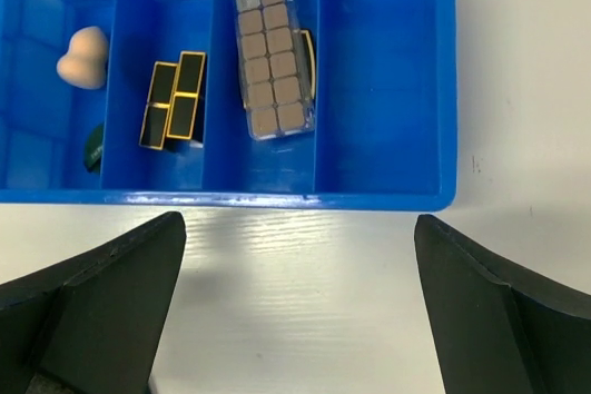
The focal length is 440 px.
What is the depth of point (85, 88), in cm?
40.3
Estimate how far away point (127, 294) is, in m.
0.106
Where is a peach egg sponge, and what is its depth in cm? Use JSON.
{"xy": [85, 59], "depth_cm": 37.0}
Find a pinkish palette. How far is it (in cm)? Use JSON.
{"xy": [272, 59], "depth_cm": 34.1}
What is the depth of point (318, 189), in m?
0.311
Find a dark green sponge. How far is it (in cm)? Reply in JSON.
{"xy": [94, 146], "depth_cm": 38.3}
